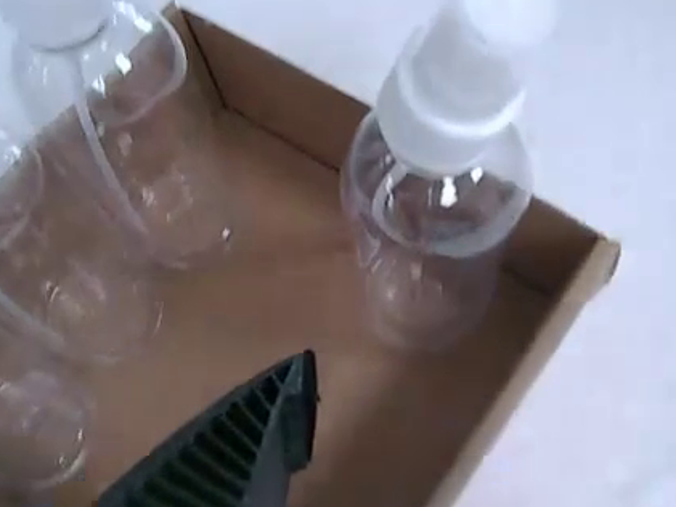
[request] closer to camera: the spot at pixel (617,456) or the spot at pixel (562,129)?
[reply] The spot at pixel (617,456), by the look of it.
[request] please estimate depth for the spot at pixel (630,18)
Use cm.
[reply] Estimated at 27.5 cm.
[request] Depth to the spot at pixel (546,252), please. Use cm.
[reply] Roughly 21.2 cm.
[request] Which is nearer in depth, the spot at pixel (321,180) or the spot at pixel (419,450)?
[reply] That would be the spot at pixel (419,450).
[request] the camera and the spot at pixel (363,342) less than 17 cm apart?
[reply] no
